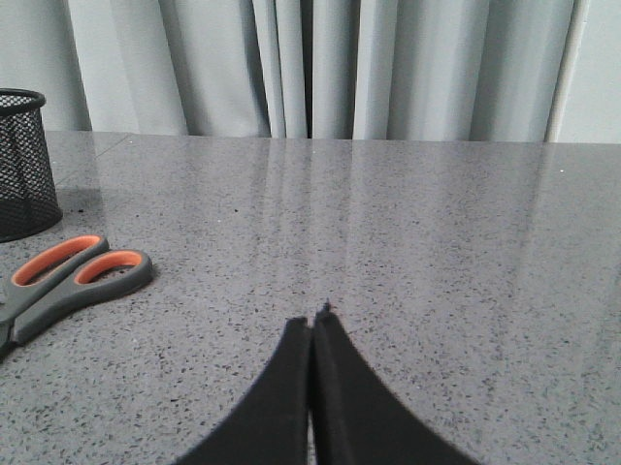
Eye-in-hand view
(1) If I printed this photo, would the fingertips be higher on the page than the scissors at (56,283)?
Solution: no
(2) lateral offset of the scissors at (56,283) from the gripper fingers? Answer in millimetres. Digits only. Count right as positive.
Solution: -151
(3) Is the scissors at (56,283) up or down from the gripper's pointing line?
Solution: down
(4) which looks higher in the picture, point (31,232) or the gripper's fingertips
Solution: point (31,232)
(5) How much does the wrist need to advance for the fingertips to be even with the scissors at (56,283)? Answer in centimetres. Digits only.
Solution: 15.6
